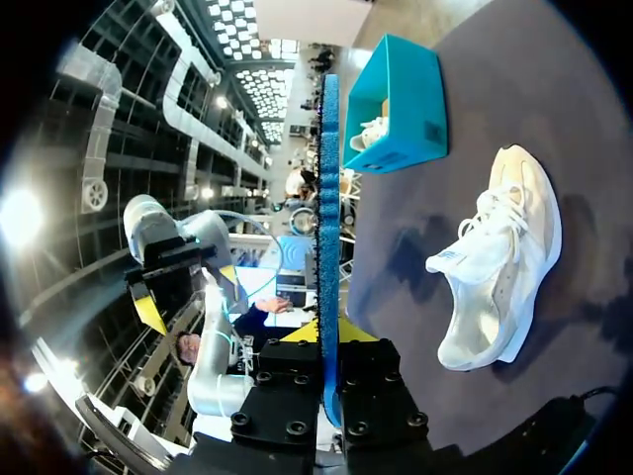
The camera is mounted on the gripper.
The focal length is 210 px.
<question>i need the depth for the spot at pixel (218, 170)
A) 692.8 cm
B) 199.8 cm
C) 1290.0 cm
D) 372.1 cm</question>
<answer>A</answer>
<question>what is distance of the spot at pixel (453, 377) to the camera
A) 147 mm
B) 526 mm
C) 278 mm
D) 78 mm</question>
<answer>C</answer>
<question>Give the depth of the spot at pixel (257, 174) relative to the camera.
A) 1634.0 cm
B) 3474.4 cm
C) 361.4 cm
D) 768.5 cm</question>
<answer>D</answer>
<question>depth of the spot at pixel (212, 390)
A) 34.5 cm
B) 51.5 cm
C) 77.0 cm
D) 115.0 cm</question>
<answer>A</answer>
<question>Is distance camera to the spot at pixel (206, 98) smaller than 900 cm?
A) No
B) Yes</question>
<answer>B</answer>
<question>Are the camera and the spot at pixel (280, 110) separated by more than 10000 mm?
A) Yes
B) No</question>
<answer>B</answer>
